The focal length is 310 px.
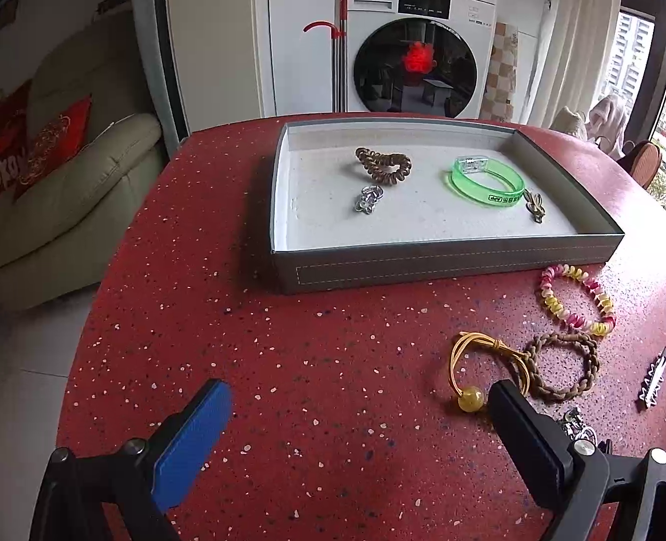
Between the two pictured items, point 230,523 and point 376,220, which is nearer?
point 230,523

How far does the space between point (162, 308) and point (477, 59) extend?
53.25 inches

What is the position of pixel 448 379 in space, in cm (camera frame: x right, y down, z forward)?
(6.1, 5.8, 15.0)

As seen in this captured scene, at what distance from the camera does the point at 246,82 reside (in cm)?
78.5

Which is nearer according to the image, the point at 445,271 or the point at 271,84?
the point at 445,271

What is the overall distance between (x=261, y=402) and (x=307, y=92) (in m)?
1.242

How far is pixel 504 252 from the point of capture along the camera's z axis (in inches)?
7.15

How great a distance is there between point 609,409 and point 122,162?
0.972 metres

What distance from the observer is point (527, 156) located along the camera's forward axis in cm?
31.0

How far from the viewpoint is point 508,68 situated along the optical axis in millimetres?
985

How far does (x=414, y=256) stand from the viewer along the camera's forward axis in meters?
0.177

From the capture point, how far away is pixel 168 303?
0.197 metres

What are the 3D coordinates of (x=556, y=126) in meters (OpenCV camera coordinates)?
(0.711, -0.494, 0.733)

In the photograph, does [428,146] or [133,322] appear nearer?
[133,322]

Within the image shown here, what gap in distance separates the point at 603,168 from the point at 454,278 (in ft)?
1.472

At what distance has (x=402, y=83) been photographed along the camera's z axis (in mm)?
1041

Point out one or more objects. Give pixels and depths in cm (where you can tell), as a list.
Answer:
- brown spiral hair tie [384, 166]
- bronze clip [535, 206]: 24.6 cm
- translucent green bangle [482, 183]
- shallow grey tray [447, 263]: 18.5 cm
- small silver ring charm [369, 198]

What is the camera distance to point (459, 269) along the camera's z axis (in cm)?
19.0
